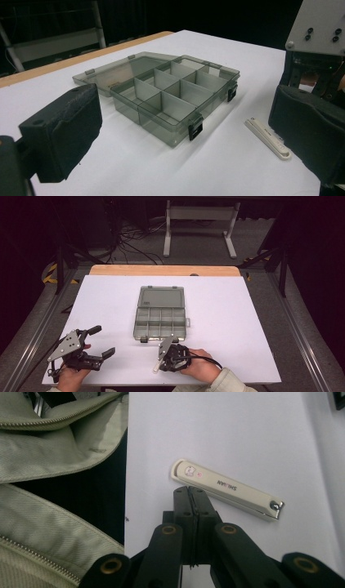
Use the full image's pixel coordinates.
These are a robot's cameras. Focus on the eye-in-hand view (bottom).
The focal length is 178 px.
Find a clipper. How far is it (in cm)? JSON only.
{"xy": [227, 490], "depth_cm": 10.3}
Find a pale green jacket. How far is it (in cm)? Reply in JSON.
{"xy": [52, 441], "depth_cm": 18.0}
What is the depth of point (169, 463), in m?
0.125
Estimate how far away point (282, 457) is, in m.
0.116
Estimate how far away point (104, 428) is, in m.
0.232
